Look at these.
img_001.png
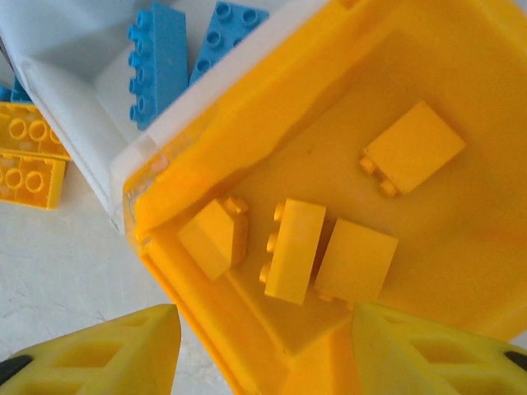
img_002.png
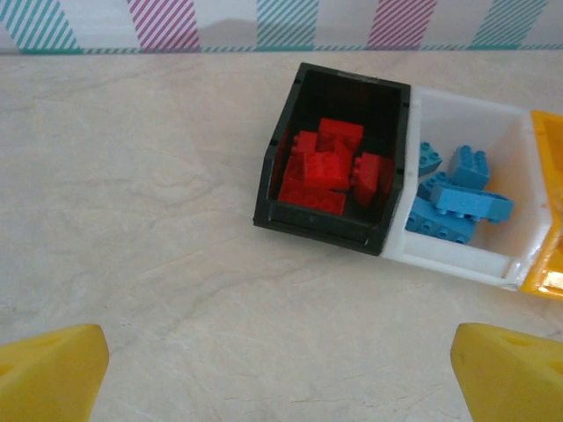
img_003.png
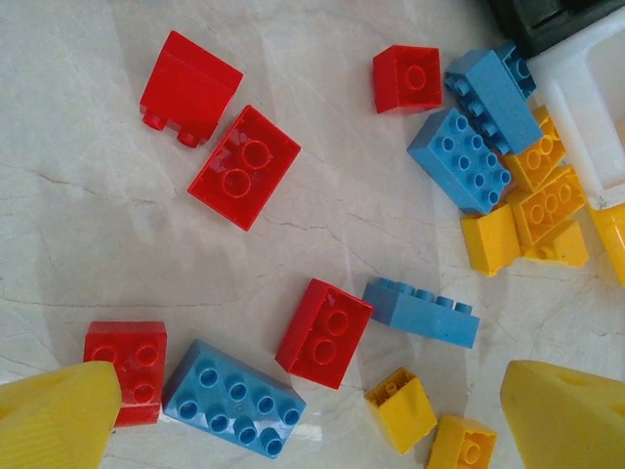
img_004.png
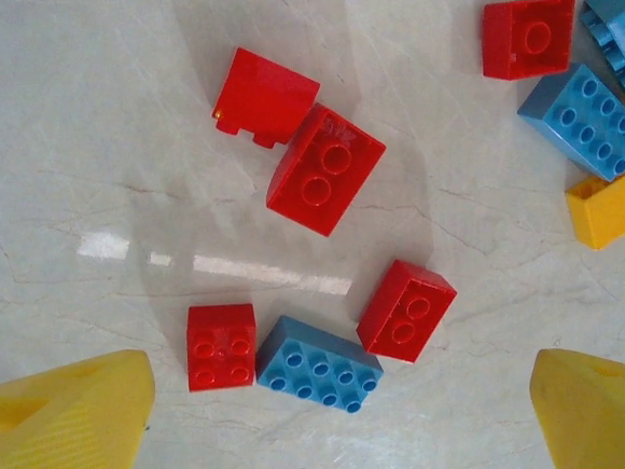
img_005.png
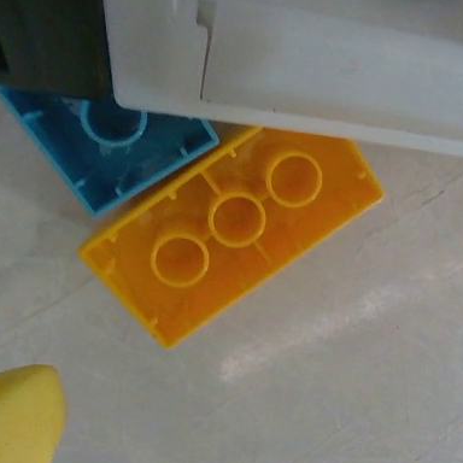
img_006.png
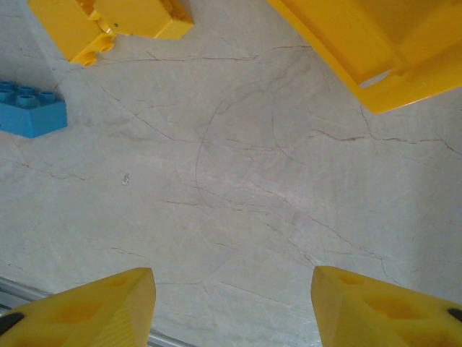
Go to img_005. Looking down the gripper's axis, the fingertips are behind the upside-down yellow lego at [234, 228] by 0.030 m.
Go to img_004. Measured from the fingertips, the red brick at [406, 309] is 0.130 m away.
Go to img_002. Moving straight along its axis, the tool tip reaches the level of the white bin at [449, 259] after 0.183 m.
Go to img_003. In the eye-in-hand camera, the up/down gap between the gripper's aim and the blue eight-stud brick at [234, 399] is 0.072 m down.
